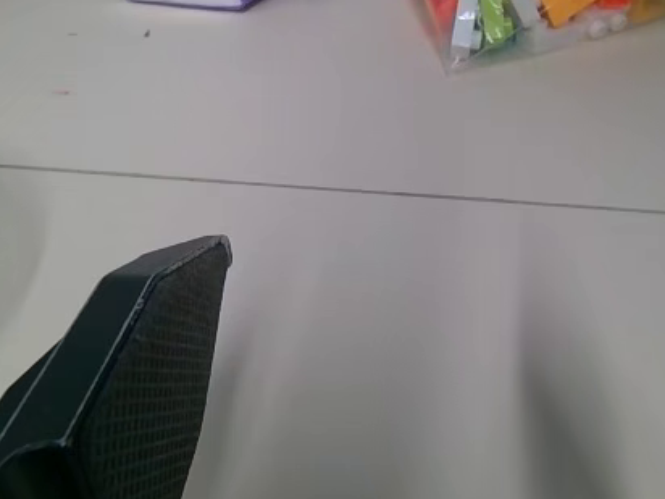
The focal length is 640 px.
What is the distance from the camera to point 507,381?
166mm

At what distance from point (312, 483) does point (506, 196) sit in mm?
129

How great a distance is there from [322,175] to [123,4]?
26.1 centimetres

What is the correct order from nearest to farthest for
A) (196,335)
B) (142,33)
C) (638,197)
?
(196,335)
(638,197)
(142,33)

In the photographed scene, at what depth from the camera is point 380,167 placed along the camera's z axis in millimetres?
248

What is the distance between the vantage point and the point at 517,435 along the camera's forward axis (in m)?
0.15

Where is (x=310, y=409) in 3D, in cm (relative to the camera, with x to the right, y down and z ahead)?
(-0.5, 4.0, 16.1)

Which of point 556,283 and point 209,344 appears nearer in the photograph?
point 209,344

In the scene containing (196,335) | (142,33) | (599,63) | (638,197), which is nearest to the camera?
(196,335)

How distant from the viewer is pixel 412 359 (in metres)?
0.17

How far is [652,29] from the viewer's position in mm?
347

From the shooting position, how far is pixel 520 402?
0.16m

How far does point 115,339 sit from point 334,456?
9.5 cm

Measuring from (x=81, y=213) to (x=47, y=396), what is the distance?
0.592ft

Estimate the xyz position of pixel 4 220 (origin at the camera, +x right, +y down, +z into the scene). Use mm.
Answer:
(-115, -10, 227)

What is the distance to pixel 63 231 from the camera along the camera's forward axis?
0.729 feet

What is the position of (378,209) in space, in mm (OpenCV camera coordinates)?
(16, -14, 225)

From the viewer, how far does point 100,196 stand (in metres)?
0.24

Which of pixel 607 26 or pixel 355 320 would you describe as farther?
pixel 607 26

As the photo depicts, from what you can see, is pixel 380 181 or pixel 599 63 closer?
pixel 380 181

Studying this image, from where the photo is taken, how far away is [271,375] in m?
0.17

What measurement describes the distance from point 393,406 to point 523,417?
32mm

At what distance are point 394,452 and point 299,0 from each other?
1.118 ft
